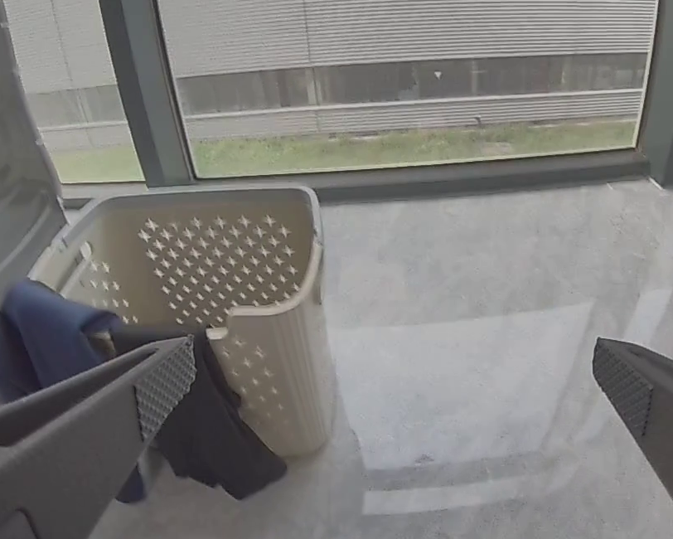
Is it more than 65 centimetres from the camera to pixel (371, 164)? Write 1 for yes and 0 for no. 1
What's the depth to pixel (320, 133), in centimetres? 119.6 centimetres
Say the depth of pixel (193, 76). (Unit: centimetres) 109.5 centimetres
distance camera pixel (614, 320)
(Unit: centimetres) 79.4 centimetres
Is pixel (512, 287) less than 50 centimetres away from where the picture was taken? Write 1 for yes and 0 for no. 0
